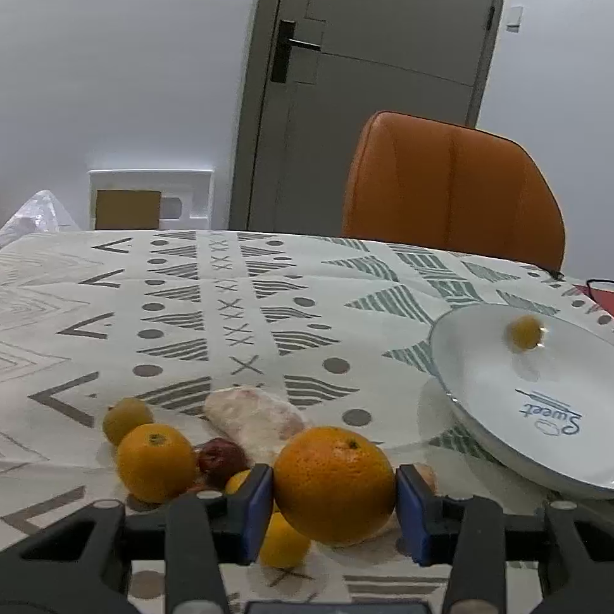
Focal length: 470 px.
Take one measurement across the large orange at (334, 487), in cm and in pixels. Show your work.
Real size ≈ 3.7 cm
Edge pixels: (334, 428), (334, 545)
Apparent size = 545 - 428 = 117 px
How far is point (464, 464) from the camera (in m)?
0.264
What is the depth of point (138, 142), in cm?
142.3
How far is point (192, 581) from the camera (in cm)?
6.7
